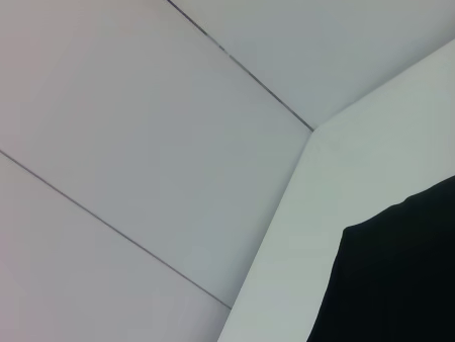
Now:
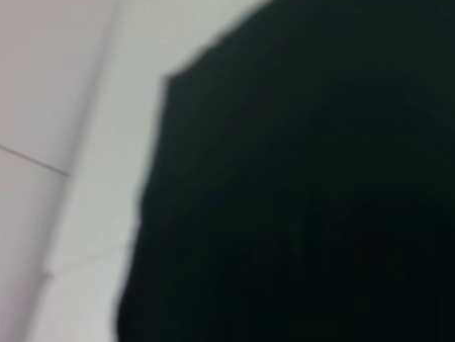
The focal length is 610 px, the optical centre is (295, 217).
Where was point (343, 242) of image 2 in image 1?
out of view
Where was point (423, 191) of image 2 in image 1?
out of view
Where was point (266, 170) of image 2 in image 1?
out of view
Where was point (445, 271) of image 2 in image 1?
out of view
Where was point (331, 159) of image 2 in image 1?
out of view
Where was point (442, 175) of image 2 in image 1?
out of view
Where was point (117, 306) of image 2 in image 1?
out of view
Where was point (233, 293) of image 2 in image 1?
out of view
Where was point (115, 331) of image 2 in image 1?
out of view
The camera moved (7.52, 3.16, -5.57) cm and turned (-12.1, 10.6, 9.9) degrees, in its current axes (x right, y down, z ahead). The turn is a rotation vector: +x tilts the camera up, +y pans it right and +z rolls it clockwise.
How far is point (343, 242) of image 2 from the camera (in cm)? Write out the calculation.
Match in image 1: out of view, so can't triangulate
Depth by eye ≈ 48.2 cm
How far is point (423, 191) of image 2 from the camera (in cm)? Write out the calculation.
Match in image 1: out of view, so can't triangulate
Depth by eye ≈ 44.1 cm
